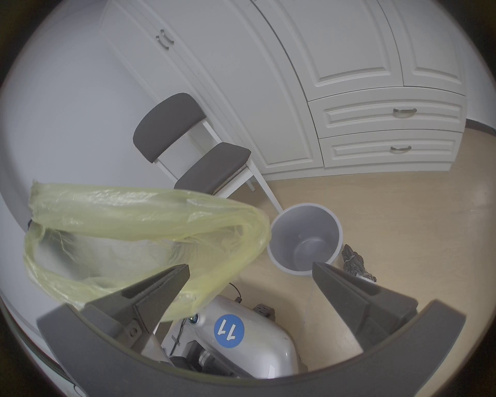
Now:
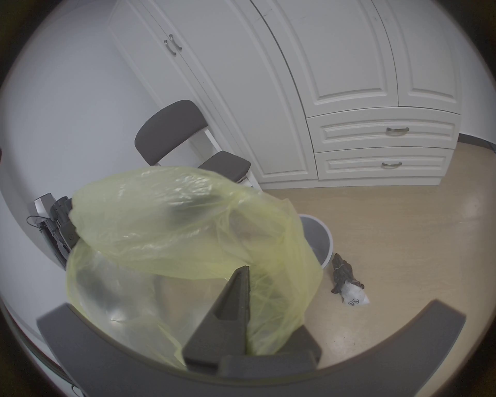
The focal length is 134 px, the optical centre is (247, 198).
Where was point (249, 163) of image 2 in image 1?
[249, 152]
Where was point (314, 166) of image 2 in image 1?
[319, 152]
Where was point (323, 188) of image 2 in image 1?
[329, 176]
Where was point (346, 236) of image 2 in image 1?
[356, 226]
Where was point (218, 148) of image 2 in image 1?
[218, 140]
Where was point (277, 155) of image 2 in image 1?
[280, 143]
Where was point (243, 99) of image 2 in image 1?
[240, 87]
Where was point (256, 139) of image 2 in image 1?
[256, 128]
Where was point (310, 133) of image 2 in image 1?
[313, 118]
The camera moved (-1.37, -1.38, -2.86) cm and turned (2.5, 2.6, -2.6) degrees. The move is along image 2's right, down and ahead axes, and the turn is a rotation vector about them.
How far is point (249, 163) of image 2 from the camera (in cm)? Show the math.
Match in image 1: (249, 152)
Lens distortion: small
Without the rotation = (249, 152) rotated by (-2.5, -2.6, 2.6) degrees = (245, 158)
Shift in y = 158 - 163 = -5 px, too small to triangulate
Depth by eye ≈ 47.0 cm
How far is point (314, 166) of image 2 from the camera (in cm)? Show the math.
Match in image 1: (319, 152)
Lens distortion: too large to triangulate
Depth by eye ≈ 66.6 cm
